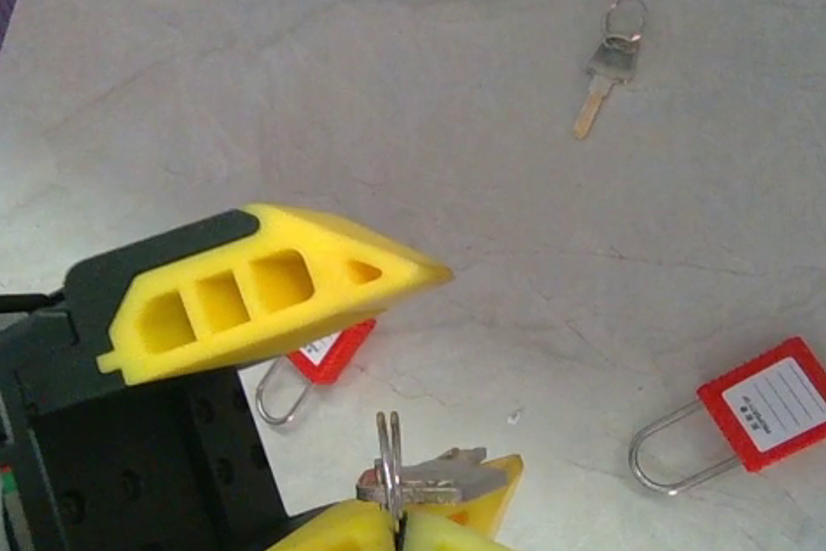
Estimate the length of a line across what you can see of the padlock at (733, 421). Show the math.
Real span ≈ 3.9 cm
Opposite edges: (713, 379), (758, 470)
Span in pixels = √((758 − 713)² + (470 − 379)²) = 102 px
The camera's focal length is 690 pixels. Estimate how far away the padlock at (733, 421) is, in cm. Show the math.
Depth = focal length × real span ÷ span in pixels = 690 × 3.9 ÷ 102 = 26.4 cm
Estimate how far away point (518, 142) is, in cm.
35.0
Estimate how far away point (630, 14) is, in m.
0.330
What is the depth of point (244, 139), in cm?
43.4
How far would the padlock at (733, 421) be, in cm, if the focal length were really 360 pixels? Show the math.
Depth = focal length × real span ÷ span in pixels = 360 × 3.9 ÷ 102 = 13.8 cm
